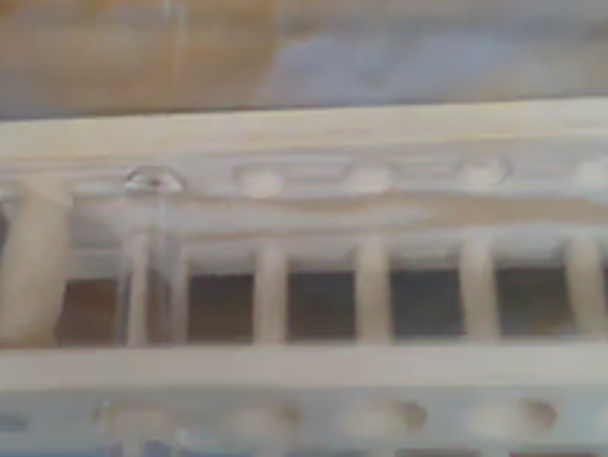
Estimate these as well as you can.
Q: What's the distance from my viewpoint to the spot at pixel 181,187 in cm?
A: 34.7
Q: Length of the straight line joining the pale wooden rack @ 481,283 and the test tube @ 152,321 in cm?
A: 8.9
Q: how far away is the spot at pixel 315,85 from the camera in this shot
(in cm)
A: 33.1
Q: Depth estimate for the pale wooden rack @ 481,283, please. (in cm)
A: 36.0
